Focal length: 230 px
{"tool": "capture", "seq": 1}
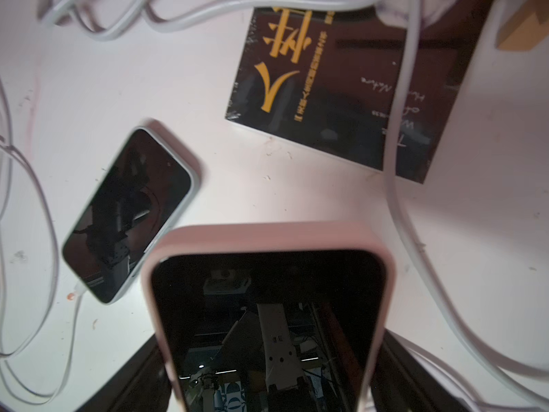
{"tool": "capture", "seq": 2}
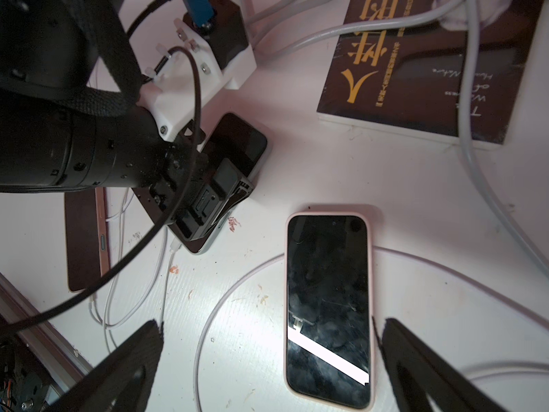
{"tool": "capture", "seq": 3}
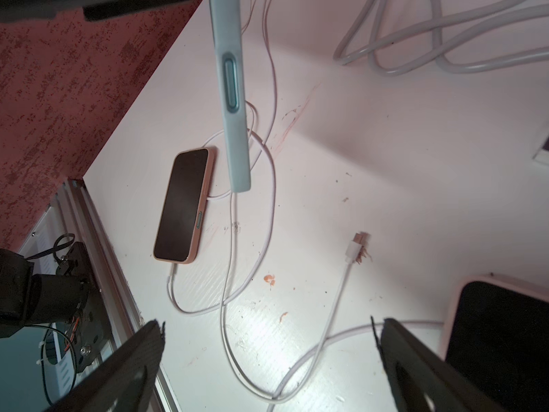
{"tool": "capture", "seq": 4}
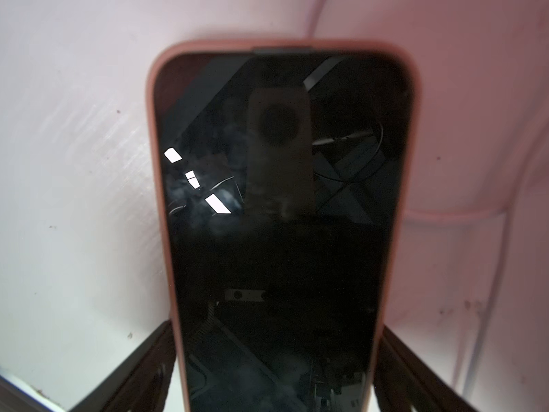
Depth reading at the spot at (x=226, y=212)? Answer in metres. approximately 0.073 metres
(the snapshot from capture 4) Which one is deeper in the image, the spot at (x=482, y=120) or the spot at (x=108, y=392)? the spot at (x=482, y=120)
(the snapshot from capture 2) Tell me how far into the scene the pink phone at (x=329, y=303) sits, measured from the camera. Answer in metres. approximately 0.203 metres
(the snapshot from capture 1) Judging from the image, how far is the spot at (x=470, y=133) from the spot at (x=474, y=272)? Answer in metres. approximately 0.090 metres
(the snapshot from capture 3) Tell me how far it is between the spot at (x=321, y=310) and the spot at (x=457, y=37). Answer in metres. approximately 0.263 metres
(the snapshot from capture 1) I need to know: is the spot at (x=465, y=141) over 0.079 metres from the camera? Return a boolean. true
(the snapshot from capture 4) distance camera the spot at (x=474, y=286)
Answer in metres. approximately 0.099 metres
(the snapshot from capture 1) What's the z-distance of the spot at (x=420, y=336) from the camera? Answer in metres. approximately 0.176 metres
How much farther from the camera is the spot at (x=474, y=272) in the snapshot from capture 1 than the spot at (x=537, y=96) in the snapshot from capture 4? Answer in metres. 0.088 metres
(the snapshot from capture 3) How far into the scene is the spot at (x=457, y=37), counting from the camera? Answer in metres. approximately 0.214 metres
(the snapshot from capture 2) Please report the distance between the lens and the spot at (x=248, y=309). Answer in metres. approximately 0.239 metres
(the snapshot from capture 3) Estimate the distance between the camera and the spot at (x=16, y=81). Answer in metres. approximately 0.402 metres
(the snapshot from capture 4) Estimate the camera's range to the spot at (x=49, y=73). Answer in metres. approximately 0.069 metres
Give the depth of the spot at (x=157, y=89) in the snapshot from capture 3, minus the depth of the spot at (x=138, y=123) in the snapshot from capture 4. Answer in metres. 0.382 metres
